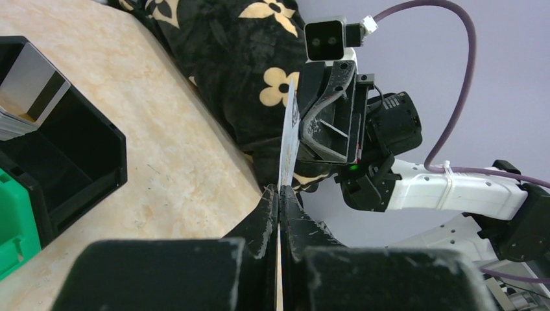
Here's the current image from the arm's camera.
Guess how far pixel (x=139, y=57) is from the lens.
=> Pixel (x=139, y=57) sits about 0.573 metres away.
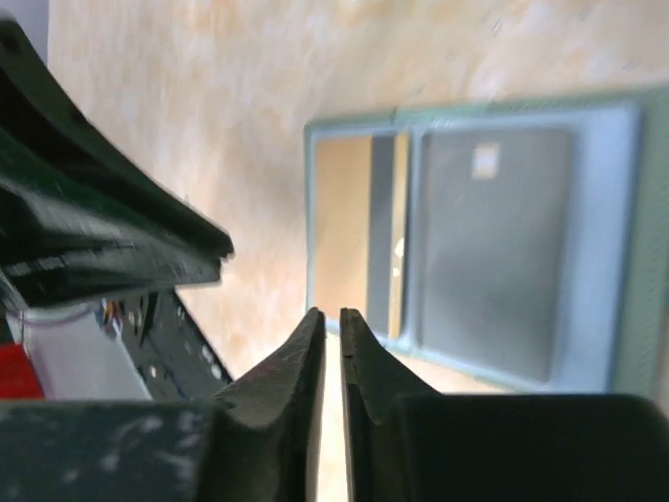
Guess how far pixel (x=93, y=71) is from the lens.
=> Pixel (x=93, y=71) sits about 0.439 metres away.
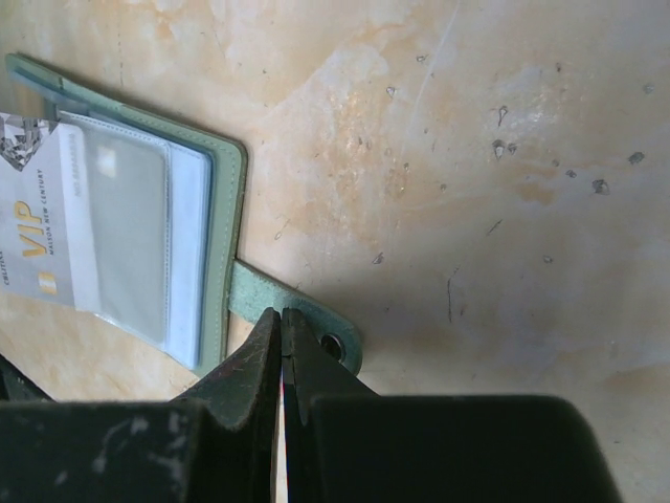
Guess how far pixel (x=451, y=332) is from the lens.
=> Pixel (x=451, y=332) sits about 0.122 metres away.
